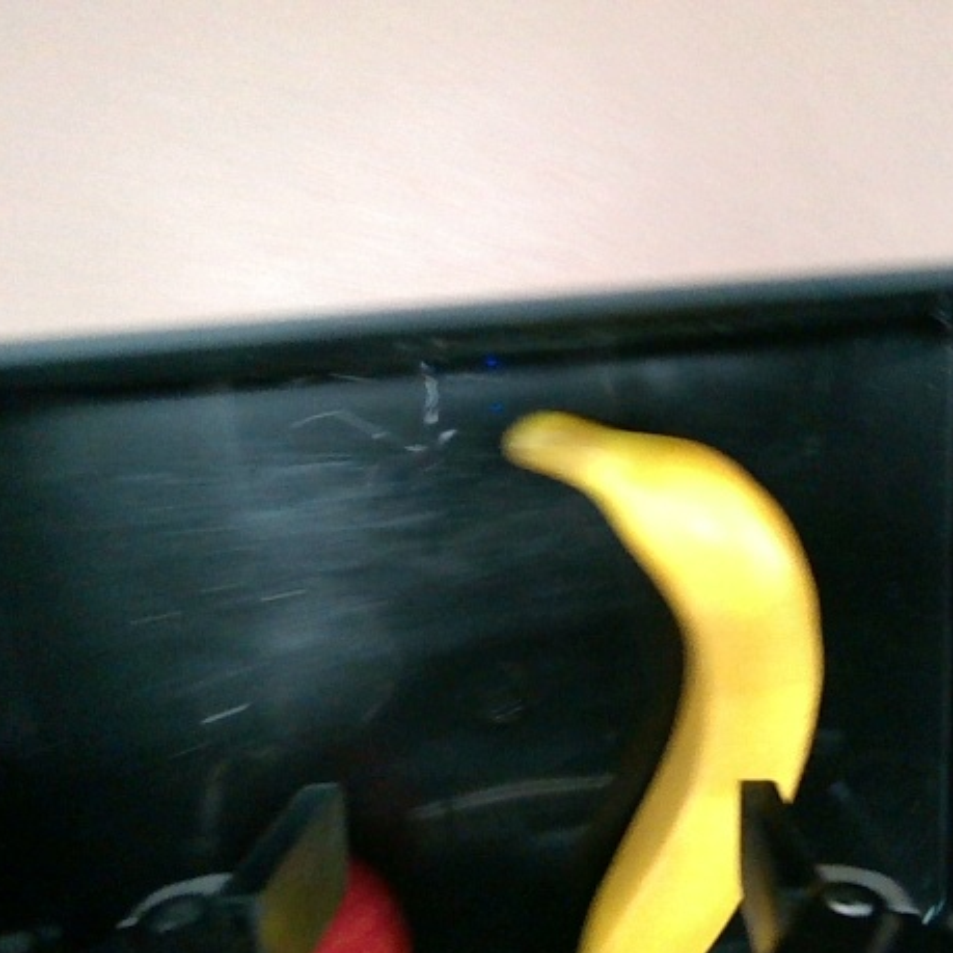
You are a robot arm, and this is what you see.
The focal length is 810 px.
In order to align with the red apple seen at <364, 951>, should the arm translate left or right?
left
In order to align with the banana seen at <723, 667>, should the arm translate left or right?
right
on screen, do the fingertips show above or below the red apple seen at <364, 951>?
above
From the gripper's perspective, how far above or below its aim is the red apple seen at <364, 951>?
2.9 inches down
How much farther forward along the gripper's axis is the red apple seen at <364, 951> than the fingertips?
2.6 inches
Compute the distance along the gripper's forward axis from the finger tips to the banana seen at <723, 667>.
2.3 inches
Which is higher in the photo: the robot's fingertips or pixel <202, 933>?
the robot's fingertips
